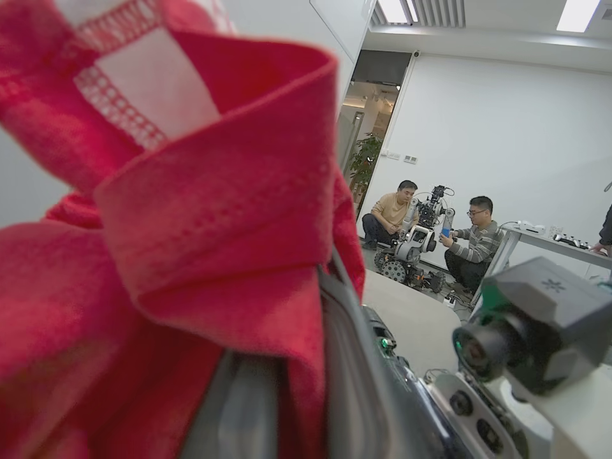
> I'm trying to tell which is farther from the camera, the spot at (370, 55) or the spot at (533, 75).
The spot at (370, 55), it's more distant.
> Is the spot at (510, 90) nearer to the camera than the spot at (396, 266), or the other way round?
The spot at (396, 266) is nearer the lens.
> What's the z-distance of the spot at (432, 150) from the camera?
Its depth is about 13.1 feet.
> Check which of the spot at (427, 319) and the spot at (414, 173) is farther from the camera.
The spot at (414, 173), by depth.
> What's the 3D distance the spot at (396, 266) to the spot at (533, 75)?
Roughly 9.6 feet.
